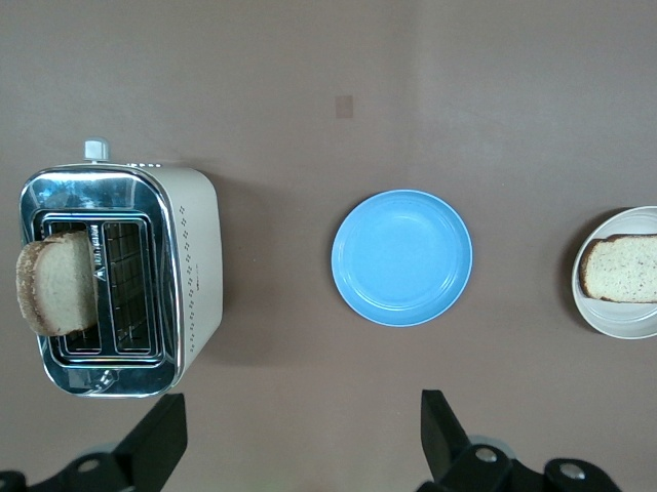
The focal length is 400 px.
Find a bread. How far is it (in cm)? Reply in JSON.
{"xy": [55, 282], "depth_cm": 37.6}
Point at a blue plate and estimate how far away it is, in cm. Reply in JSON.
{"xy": [402, 246], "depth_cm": 57.3}
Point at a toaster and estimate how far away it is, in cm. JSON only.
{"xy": [149, 215], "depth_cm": 38.7}
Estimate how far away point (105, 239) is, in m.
0.39
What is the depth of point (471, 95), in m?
0.54
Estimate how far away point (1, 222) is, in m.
0.57
